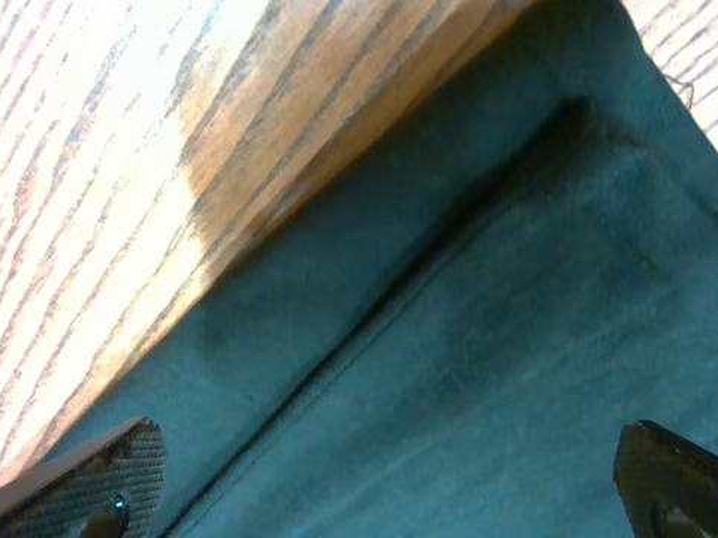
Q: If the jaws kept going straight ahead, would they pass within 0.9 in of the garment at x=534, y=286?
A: no
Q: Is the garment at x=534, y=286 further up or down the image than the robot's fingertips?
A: up
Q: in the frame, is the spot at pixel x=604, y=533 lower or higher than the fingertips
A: lower
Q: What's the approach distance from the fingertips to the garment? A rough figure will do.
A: approximately 3 in
